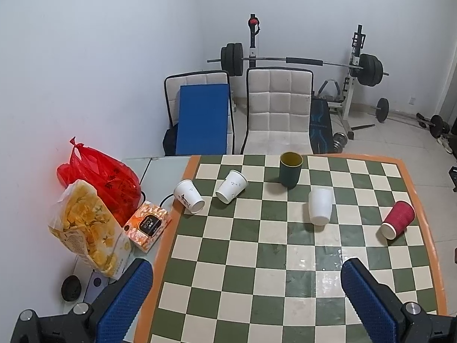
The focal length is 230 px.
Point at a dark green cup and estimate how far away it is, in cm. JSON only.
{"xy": [290, 170], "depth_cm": 68.1}
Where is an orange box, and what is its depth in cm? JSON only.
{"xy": [146, 226], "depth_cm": 60.8}
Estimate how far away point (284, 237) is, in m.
0.632
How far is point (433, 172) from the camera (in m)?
1.762
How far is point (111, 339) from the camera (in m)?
0.067
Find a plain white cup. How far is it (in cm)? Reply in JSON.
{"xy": [319, 206], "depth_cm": 62.2}
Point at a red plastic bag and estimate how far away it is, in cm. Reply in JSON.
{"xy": [102, 175], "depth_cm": 59.7}
